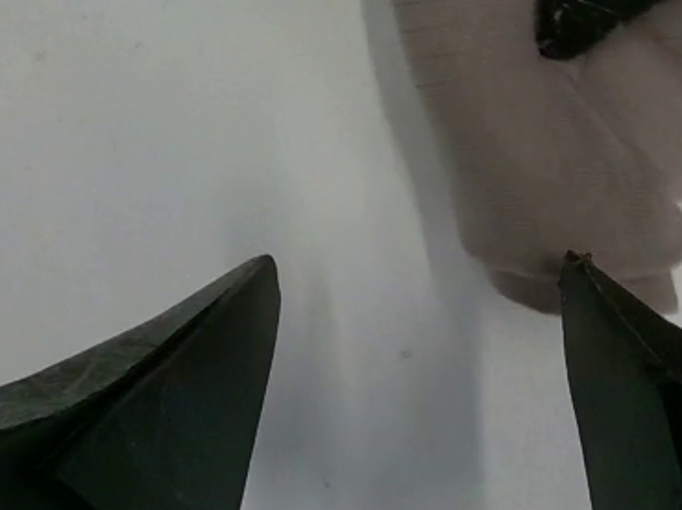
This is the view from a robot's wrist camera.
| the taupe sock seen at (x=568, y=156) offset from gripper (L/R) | Right: 0.033 meters. |
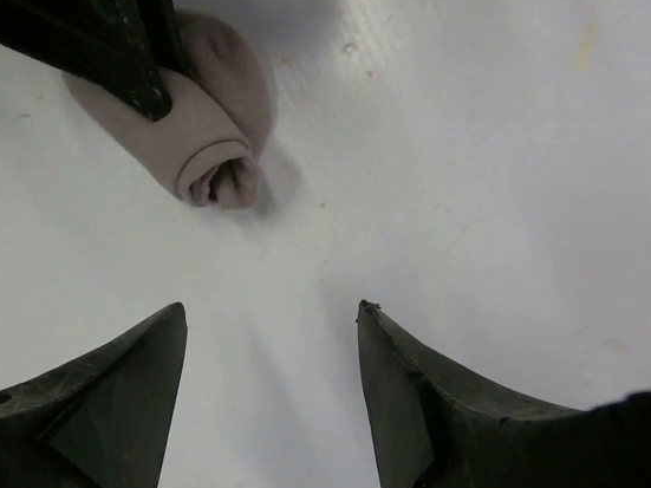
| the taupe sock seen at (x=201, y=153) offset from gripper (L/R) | Left: 0.031 meters. |
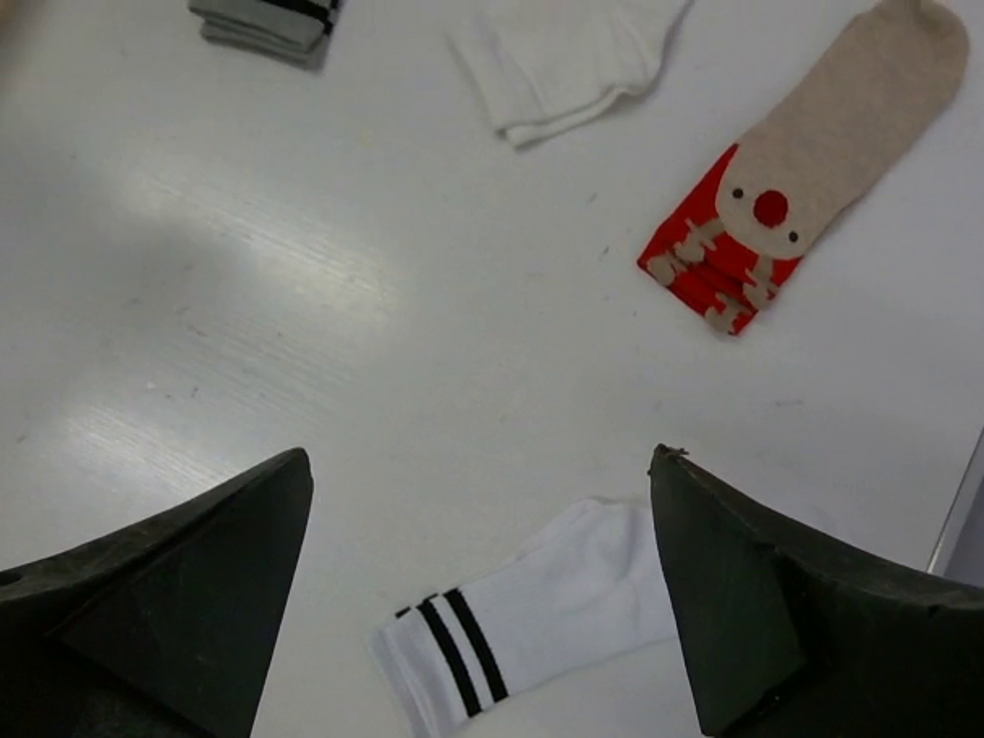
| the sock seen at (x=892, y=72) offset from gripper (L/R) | Right: 0.255 meters. |
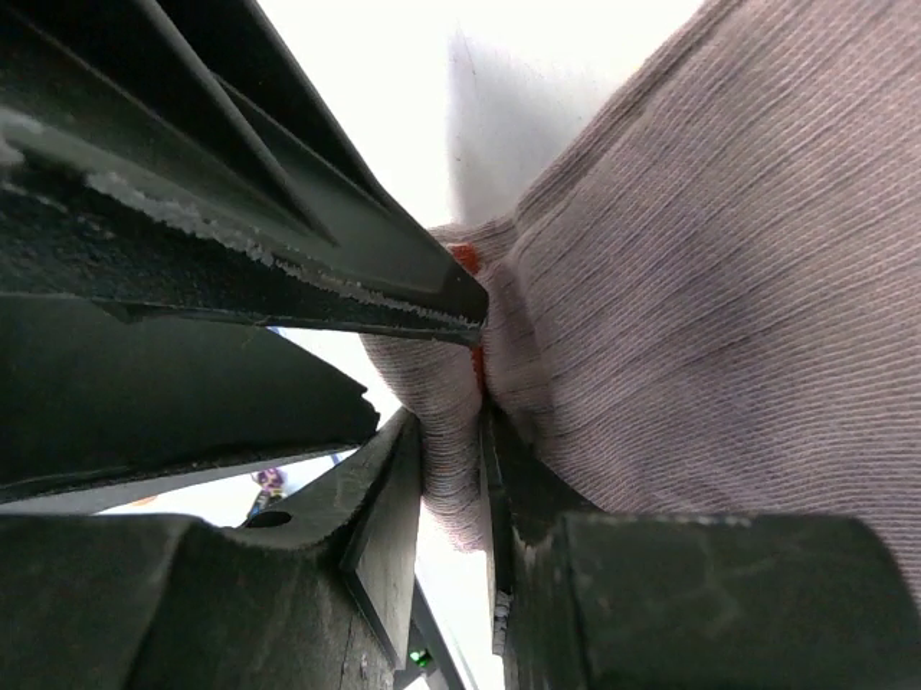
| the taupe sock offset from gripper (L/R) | Right: 0.042 meters. |
